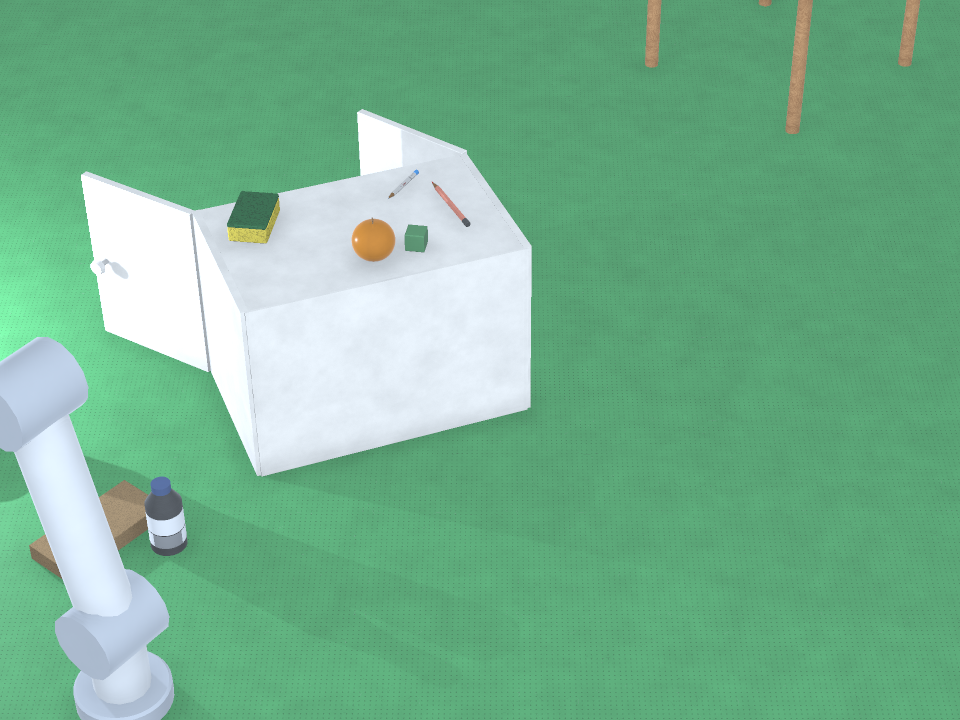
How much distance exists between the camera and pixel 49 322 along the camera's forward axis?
355.4cm

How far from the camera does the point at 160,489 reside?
3015 mm

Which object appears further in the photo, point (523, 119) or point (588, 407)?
point (523, 119)

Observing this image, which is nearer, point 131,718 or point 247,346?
point 131,718

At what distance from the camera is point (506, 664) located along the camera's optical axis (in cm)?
289.7

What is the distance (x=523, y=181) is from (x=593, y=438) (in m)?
0.780

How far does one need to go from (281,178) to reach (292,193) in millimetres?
649

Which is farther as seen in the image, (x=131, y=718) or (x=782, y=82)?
(x=782, y=82)

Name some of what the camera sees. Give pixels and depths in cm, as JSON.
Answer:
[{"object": "sponge", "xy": [253, 217], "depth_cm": 316.4}, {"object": "pencil", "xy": [452, 205], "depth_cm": 322.8}]

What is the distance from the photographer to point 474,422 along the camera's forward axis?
3325 mm

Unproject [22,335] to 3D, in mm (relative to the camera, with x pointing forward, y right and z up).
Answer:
(3525, -807, 43)

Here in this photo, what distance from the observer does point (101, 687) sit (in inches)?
109.65

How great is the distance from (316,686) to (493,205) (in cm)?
85.2

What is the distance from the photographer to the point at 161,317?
3.420m

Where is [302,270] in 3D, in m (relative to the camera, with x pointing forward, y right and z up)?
(3.106, -0.276, 0.139)

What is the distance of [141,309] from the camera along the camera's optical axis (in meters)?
3.439

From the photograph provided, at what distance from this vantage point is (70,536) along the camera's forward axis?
2.634 m

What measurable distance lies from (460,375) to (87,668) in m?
0.823
